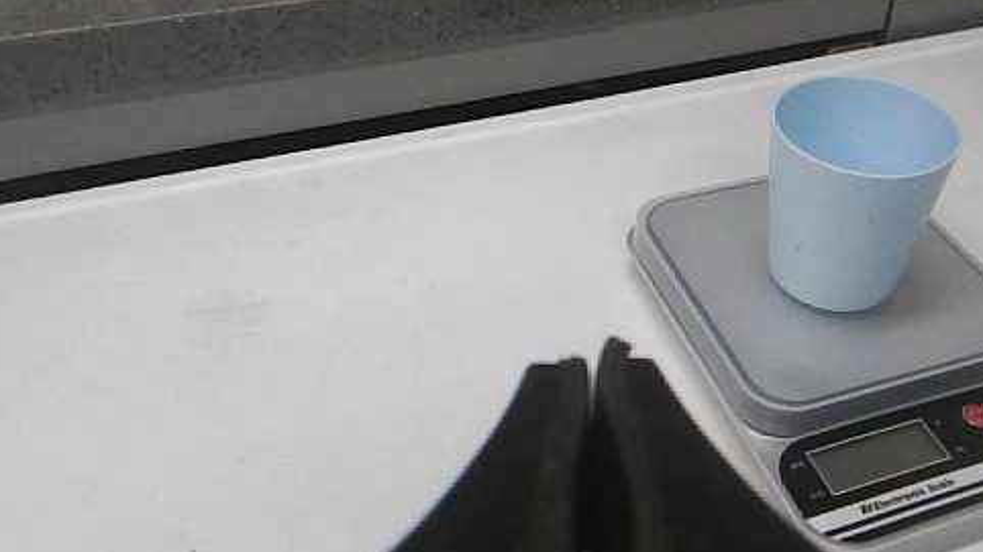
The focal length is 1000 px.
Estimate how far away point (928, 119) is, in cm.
42.0
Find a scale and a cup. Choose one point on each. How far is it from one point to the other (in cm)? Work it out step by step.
Scale: at (910, 424), depth ≈ 41.1 cm
Cup: at (865, 149), depth ≈ 44.0 cm
Difference in the image plane ≈ 11.4 cm
Depth difference = 44.0 - 41.1 = 2.9 cm
Total distance = √(difference in the image plane² + depth difference²) = √(11.4² + 2.9²) = 11.8 cm
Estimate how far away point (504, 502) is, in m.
0.09
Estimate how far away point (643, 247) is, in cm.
48.6
